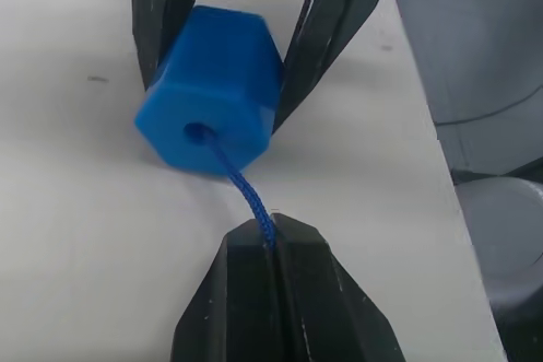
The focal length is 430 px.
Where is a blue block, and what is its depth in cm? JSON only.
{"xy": [216, 82], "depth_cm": 9.1}
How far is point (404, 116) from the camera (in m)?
0.14
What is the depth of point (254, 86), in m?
0.09
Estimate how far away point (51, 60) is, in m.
0.14
